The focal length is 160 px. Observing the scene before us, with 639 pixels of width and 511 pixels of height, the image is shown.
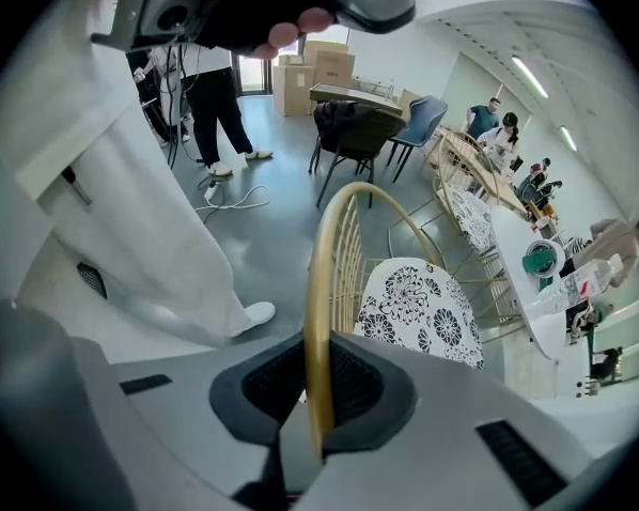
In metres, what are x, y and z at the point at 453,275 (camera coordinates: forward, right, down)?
(0.978, 0.983, 0.148)

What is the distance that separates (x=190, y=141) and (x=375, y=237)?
2611mm

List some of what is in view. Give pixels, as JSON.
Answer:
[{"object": "cushion", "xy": [419, 307]}]

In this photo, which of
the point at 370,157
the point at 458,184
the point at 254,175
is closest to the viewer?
the point at 370,157

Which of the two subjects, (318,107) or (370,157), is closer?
(318,107)

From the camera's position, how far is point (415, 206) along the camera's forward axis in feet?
4.255

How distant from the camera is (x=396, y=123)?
2.043 feet

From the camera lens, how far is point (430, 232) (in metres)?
1.158

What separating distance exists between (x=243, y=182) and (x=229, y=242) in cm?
58.3

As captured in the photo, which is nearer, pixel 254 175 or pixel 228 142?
pixel 254 175

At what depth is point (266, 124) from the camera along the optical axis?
1.819 m

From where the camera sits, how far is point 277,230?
1.011 meters

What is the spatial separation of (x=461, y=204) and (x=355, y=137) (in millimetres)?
635

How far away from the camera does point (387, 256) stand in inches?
39.55

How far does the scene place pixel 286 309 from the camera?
2.631ft

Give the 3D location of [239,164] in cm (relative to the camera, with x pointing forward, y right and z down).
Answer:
(131.2, -75.2, -86.0)

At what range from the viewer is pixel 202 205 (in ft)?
3.443

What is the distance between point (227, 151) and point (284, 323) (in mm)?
1803
